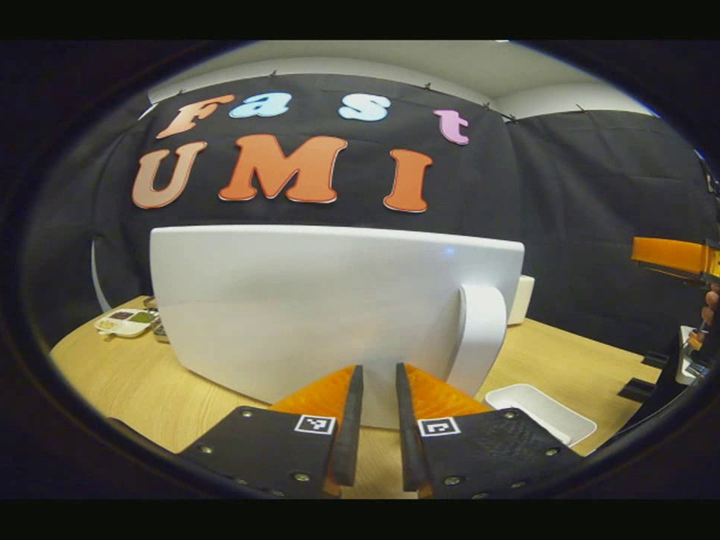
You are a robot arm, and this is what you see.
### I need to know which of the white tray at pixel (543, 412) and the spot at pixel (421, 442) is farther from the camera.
white tray at pixel (543, 412)

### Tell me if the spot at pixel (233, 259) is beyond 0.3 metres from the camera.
No

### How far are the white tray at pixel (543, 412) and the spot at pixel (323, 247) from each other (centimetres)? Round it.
32

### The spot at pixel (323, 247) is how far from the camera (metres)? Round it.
0.14

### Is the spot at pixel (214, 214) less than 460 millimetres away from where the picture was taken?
No

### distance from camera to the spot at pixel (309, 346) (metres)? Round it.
0.15

